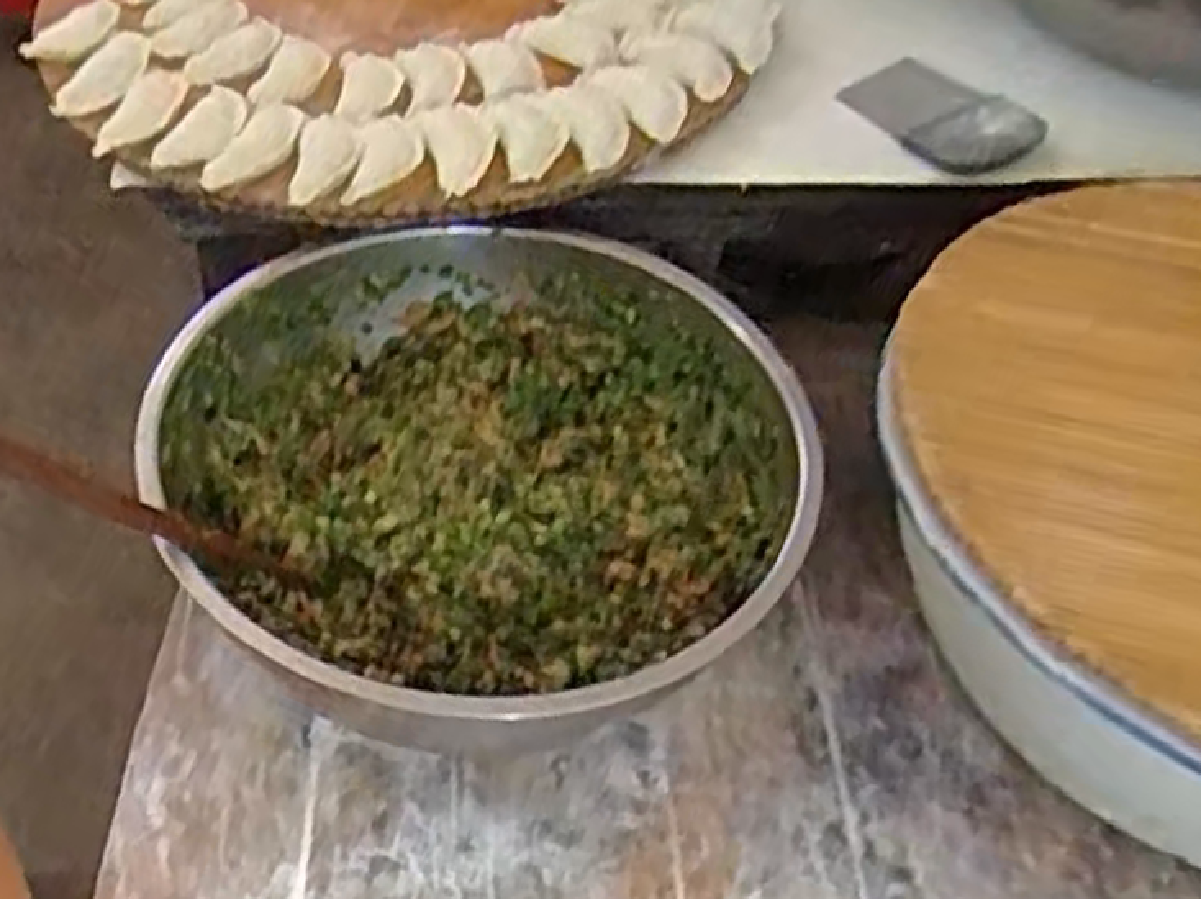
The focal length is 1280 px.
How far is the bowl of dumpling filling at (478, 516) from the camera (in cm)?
63.6
